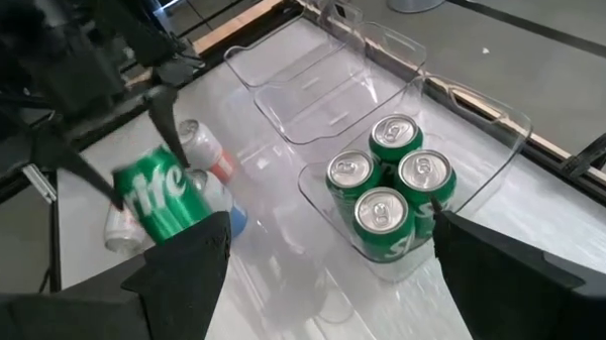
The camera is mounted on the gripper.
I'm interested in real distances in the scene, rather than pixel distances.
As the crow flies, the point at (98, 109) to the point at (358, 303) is 36 cm.
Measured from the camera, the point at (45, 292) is 58 cm away.
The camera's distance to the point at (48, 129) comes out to 28 cm.
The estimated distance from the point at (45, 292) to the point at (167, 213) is 46 cm.
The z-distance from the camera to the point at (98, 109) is 29 cm.
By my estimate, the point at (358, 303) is 42 cm from the camera.
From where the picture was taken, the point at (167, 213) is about 30 cm away.
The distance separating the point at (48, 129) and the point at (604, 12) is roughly 242 cm.
